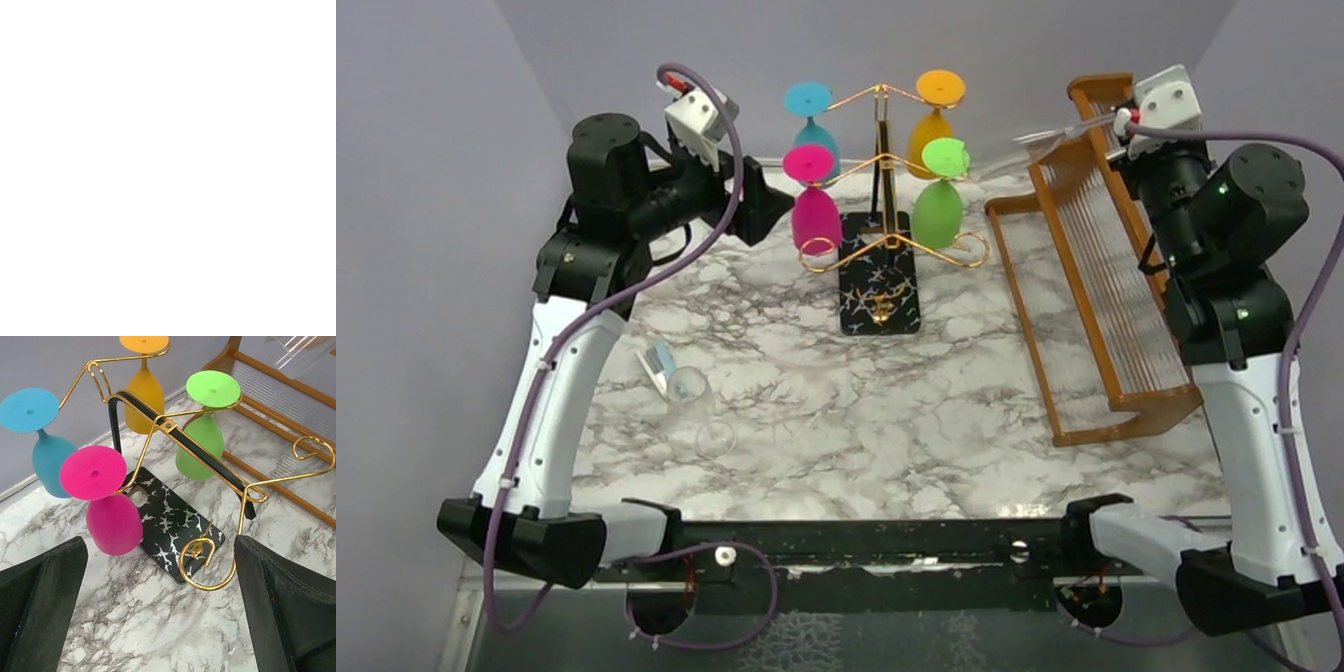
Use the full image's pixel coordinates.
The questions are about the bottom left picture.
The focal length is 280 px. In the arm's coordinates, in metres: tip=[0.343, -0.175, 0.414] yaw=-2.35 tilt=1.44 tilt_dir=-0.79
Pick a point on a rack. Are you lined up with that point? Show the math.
Rack: at (157, 422)
Spot straight below the gripper: (157, 639)
Offset right in the picture ≈ -0.005 m
Offset up in the picture ≈ 0.221 m
Picture right, in the arm's axes = (cos(yaw), sin(yaw)) = (cos(-2.35), sin(-2.35)) = (-0.703, -0.711)
Picture up, in the arm's axes = (-sin(yaw), cos(yaw)) = (0.711, -0.703)
Move = offset right · picture right + offset up · picture up = -0.005 · (-0.703, -0.711) + 0.221 · (0.711, -0.703) = (0.161, -0.152) m
New position = tip + move = (0.343, -0.175) + (0.161, -0.152) = (0.504, -0.327) m
Distance to move = √(0.161² + (-0.152)²) = 0.221 m
Lined up (within 0.02 m)? 0.221 ≥ 0.02, so no
